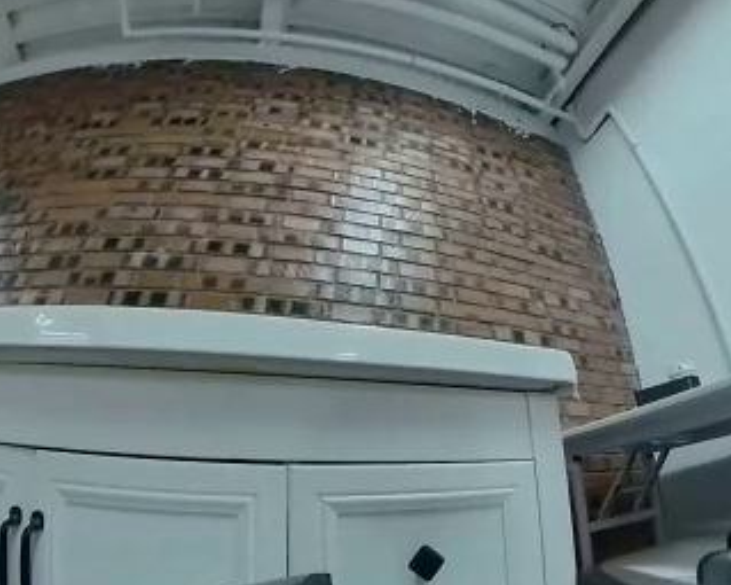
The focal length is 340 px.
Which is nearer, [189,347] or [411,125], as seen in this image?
[189,347]

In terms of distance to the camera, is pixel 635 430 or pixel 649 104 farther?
pixel 649 104

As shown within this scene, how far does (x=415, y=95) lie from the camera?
1.618 m

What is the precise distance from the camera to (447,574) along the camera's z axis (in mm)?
270

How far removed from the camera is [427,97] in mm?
1627

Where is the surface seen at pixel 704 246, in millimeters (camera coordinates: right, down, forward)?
(1076, -234, 834)

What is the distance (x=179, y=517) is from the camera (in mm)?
277

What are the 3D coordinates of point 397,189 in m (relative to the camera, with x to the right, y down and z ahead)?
(0.103, -0.360, 1.236)

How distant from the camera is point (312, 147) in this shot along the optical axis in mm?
1293

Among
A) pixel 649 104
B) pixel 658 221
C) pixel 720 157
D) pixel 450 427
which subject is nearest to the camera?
pixel 450 427

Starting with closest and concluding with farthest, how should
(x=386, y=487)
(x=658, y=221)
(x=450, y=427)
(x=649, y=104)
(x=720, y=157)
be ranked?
(x=386, y=487), (x=450, y=427), (x=720, y=157), (x=658, y=221), (x=649, y=104)

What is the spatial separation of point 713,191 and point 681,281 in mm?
336

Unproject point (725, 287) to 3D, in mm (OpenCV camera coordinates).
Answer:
(1079, -98, 737)

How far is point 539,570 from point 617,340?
42.19 inches

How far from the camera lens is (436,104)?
160.3 cm

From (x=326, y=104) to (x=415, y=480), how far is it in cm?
151.6

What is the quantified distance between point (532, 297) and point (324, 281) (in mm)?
669

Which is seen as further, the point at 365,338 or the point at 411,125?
the point at 411,125

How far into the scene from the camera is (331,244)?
1.065 m

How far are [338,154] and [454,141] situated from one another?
516mm

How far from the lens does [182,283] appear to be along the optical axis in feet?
3.086

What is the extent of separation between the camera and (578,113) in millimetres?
1577

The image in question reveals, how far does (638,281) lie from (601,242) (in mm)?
287
